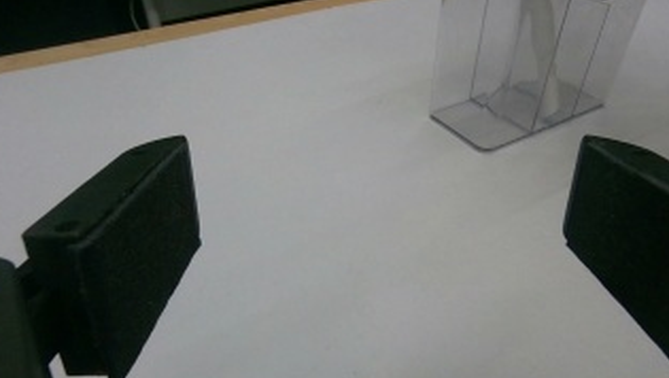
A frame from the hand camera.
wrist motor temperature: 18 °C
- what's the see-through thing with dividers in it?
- a clear plastic holder
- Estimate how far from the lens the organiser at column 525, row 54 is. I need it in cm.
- 27 cm.
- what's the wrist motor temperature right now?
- 18 °C
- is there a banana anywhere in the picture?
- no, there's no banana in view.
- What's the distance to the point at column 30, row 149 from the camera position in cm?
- 31 cm.
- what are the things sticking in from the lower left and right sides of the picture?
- the gripper's two black fingers
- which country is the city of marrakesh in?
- marrakesh is in morocco.
